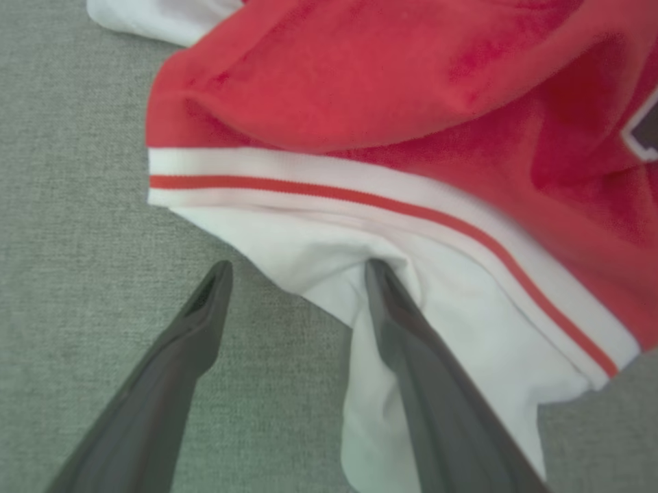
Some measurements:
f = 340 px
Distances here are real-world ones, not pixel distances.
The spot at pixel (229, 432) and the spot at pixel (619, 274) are 13.2 cm apart.
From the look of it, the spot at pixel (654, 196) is 11.0 cm from the camera.
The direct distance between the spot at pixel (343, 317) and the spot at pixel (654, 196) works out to 10.5 cm.
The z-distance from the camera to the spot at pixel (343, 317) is 11.1 cm.
